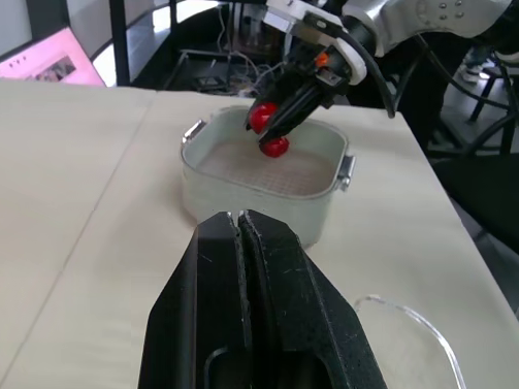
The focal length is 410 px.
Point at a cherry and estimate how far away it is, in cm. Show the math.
Pixel: (276, 148)
Endpoints: (264, 154), (289, 141)
Span in pixels = sqrt((289 - 264)^2 + (154 - 141)^2) = 28 px
Actual span: about 2.9 cm
Depth = focal length * actual span / span in pixels = 410 * 2.9 / 28 = 42.5 cm
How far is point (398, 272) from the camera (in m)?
0.37
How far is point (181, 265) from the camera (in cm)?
7.4
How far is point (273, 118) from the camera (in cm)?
37.9
